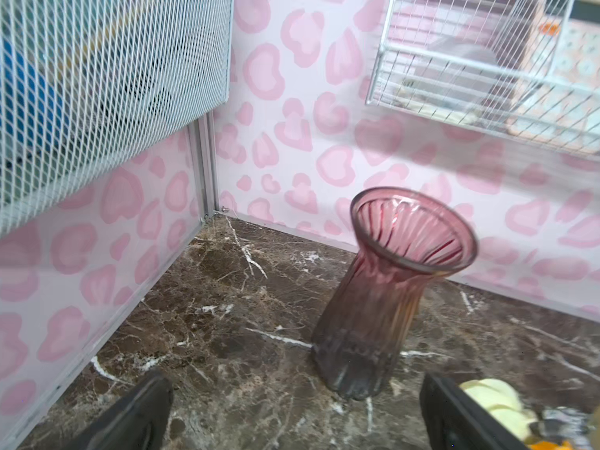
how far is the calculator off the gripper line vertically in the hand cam Move 12.0 cm up.
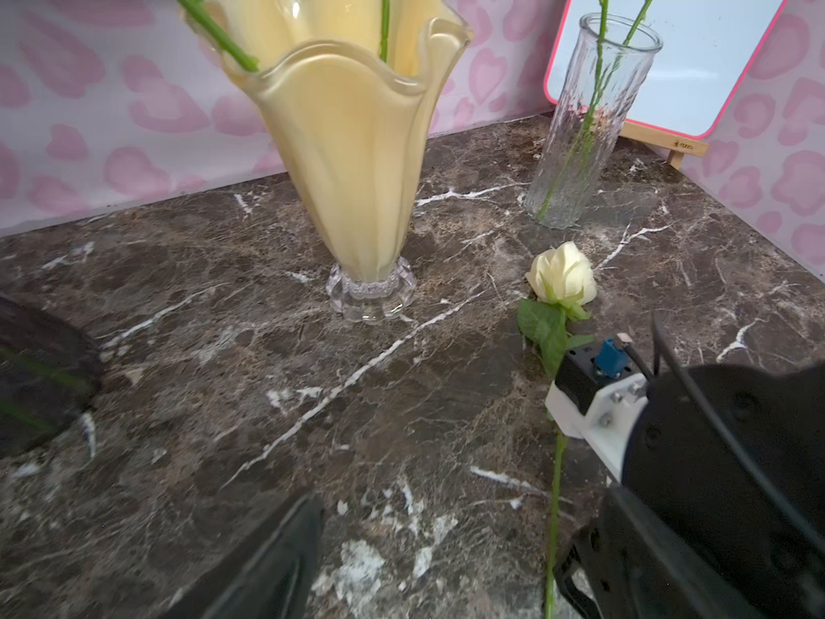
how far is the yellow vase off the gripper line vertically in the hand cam Move 9.3 cm up.
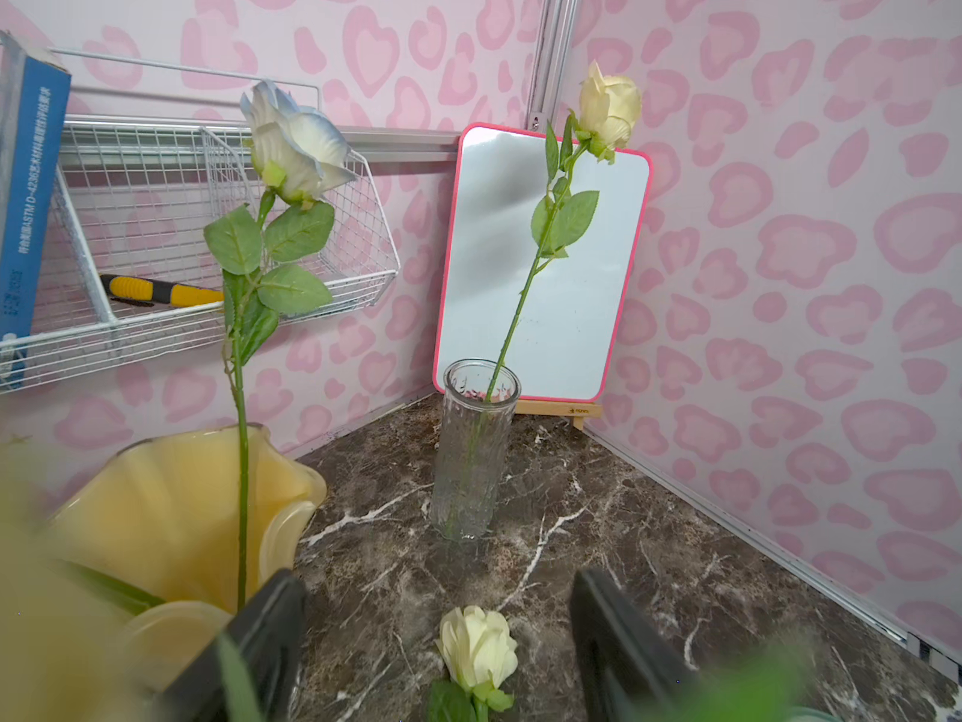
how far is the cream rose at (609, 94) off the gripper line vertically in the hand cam Move 12.5 cm up.
